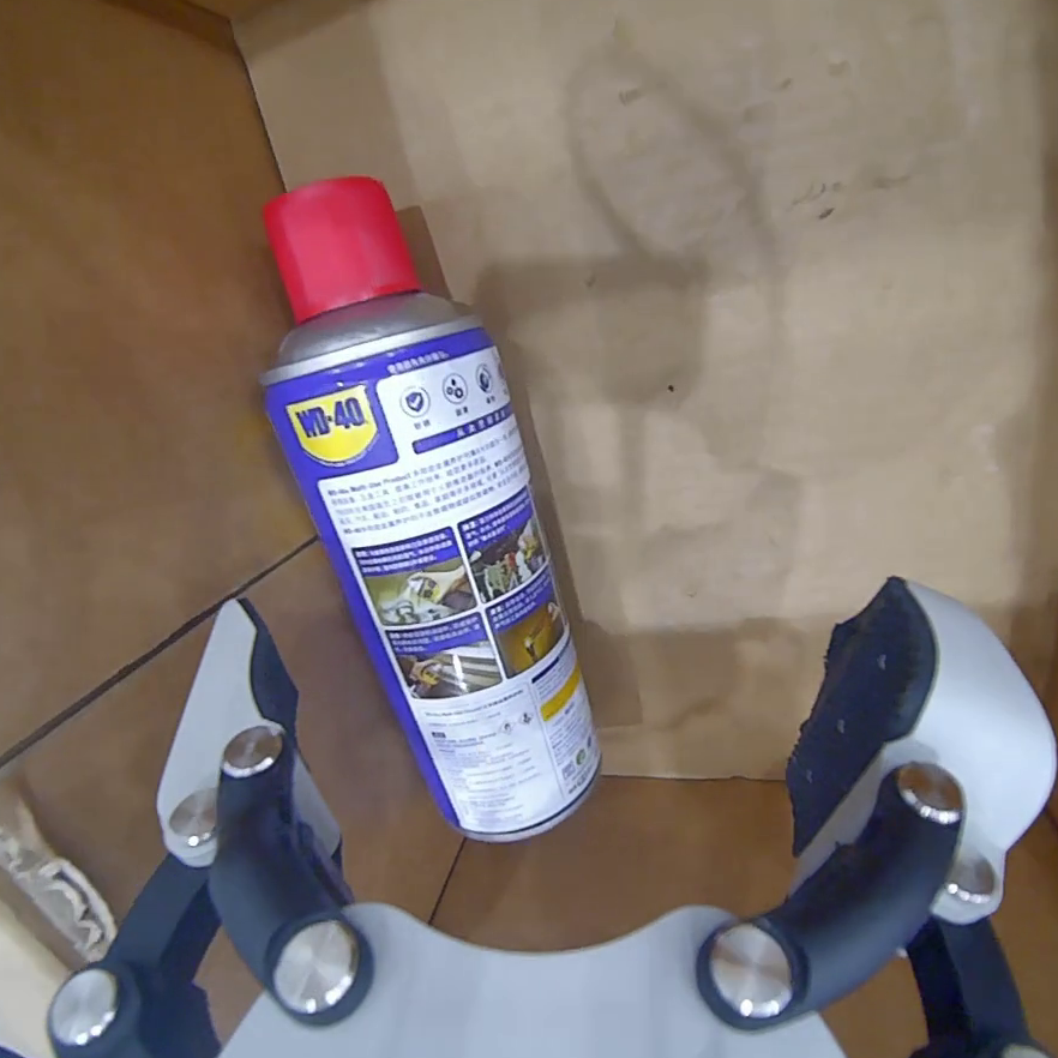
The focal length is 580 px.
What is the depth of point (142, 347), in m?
0.123
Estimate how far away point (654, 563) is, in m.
0.202
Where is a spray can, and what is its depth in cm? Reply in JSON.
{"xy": [438, 561], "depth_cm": 14.7}
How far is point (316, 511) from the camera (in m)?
0.149
